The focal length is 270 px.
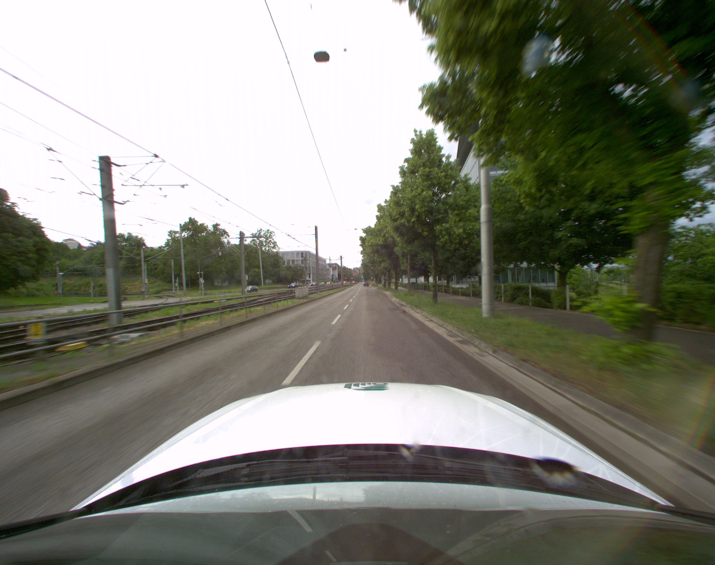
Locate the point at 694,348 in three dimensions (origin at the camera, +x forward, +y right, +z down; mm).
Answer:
(4973, 6174, 1247)

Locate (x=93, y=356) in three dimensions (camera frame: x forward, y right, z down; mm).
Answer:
(5595, -5631, 1566)

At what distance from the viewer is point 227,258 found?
67.1 m

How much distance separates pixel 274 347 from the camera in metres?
6.45

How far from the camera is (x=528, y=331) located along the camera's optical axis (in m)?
6.88

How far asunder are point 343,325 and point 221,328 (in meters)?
3.96

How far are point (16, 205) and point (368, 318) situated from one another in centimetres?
4473

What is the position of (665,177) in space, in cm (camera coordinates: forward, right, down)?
(391, 443, -149)

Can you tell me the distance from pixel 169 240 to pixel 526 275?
77.8 m

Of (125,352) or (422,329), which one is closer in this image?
(125,352)

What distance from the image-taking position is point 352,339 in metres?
7.19

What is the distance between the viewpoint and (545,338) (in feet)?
19.4

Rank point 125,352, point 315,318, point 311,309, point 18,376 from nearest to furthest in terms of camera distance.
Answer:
1. point 18,376
2. point 125,352
3. point 315,318
4. point 311,309

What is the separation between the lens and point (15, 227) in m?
29.4

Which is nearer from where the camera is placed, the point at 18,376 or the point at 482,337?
the point at 18,376

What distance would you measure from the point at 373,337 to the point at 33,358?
766 cm

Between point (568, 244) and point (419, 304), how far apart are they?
674 cm

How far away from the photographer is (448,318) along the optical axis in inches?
354

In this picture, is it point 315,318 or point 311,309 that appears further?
point 311,309

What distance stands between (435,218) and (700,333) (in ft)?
31.0

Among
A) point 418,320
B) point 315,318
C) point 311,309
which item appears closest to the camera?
point 418,320

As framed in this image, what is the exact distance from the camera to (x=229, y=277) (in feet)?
236

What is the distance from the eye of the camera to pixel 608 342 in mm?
3921
